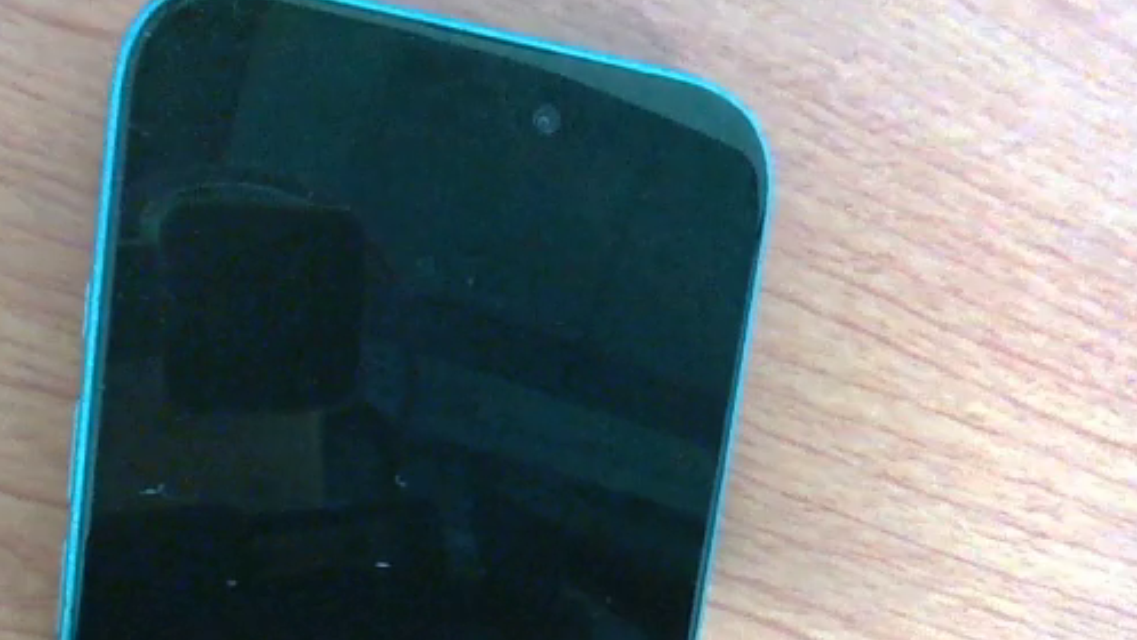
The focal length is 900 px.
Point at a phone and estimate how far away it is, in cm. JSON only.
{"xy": [422, 291], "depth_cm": 9.6}
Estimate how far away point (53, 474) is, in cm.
9.4
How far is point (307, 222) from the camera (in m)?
0.092
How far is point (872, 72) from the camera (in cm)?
11.4
